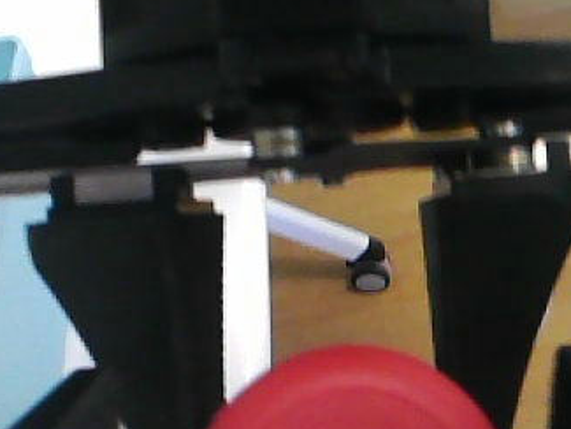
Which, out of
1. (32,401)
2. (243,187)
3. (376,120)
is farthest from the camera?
(243,187)

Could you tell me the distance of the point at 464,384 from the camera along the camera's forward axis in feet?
0.450

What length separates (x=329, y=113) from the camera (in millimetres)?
149

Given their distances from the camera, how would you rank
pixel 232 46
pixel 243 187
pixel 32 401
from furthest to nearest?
1. pixel 243 187
2. pixel 32 401
3. pixel 232 46

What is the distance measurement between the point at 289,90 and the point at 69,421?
64 mm

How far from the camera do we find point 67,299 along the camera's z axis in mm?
155

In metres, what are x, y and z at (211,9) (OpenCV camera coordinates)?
(-0.011, -0.031, 0.132)

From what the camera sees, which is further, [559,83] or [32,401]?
[32,401]

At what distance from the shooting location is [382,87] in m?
0.138

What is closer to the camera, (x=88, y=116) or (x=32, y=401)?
(x=88, y=116)

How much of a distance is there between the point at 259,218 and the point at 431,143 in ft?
1.171

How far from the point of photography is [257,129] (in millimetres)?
143

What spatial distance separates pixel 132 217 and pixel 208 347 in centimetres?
3.2

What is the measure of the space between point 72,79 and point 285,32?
4.2 cm

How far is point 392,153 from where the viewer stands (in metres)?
0.152

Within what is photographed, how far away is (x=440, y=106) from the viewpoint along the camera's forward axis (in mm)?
145

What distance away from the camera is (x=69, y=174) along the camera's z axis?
15.8cm

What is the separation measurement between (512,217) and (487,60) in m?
0.027

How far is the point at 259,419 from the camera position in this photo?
0.320 feet

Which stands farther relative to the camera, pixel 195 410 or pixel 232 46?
pixel 195 410

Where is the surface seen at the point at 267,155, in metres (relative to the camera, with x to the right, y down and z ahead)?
(-0.003, -0.010, 0.143)

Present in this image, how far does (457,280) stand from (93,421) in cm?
5.8

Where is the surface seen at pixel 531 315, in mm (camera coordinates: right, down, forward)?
(38, 16, 132)
